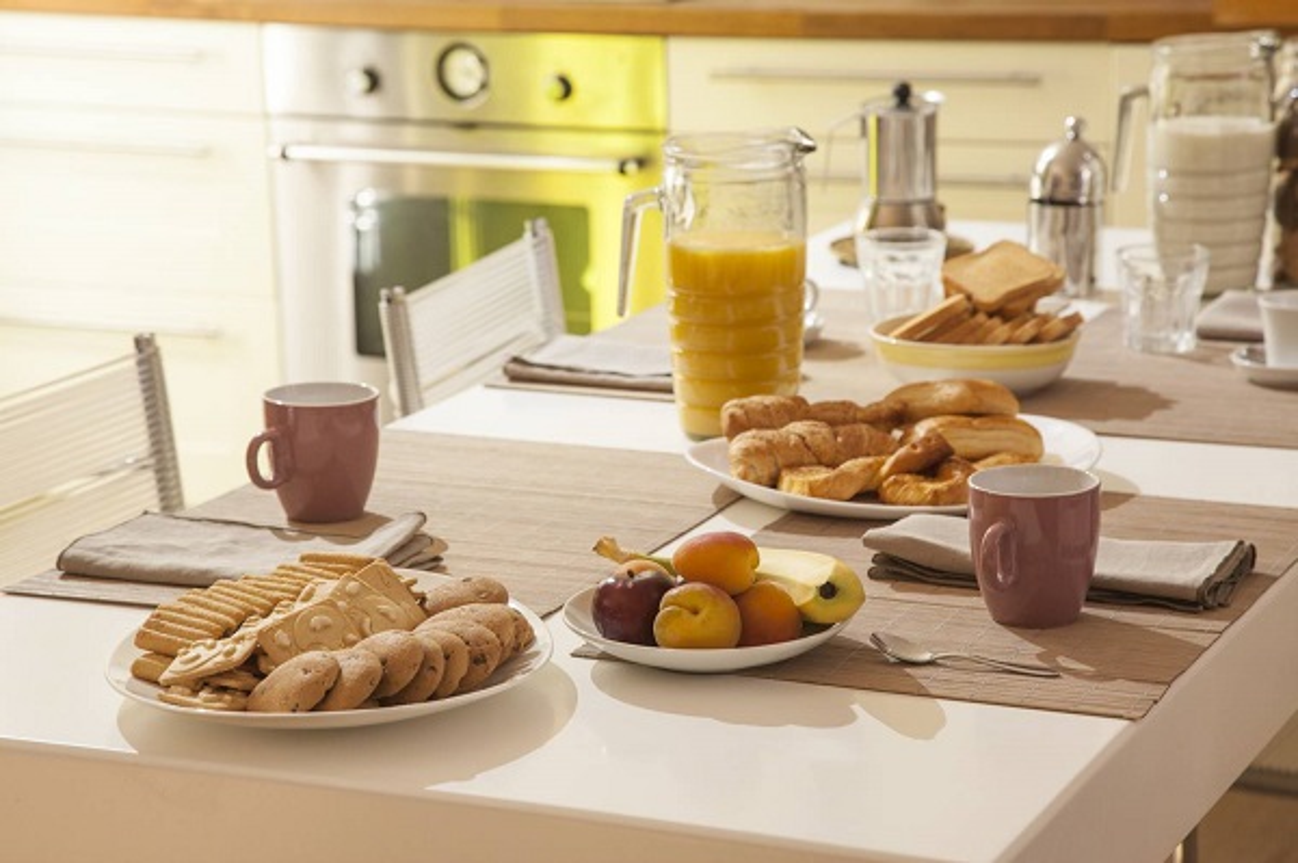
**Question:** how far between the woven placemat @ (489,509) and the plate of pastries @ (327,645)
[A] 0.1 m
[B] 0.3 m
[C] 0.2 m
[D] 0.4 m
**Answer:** [D] 0.4 m

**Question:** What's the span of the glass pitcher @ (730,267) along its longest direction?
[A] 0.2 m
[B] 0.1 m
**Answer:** [A] 0.2 m

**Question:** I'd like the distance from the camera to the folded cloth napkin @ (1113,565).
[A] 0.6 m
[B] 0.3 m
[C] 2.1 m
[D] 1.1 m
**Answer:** [C] 2.1 m

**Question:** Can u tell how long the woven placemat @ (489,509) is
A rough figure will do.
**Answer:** 0.5 m

